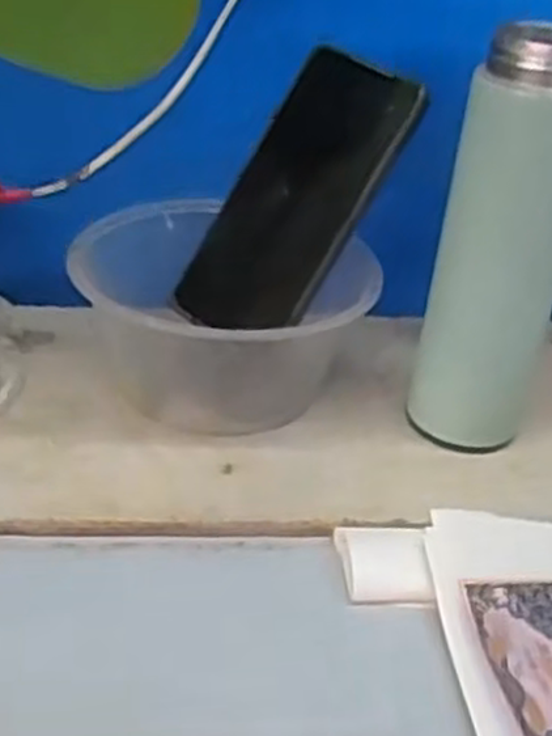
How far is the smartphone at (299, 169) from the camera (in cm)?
50.7
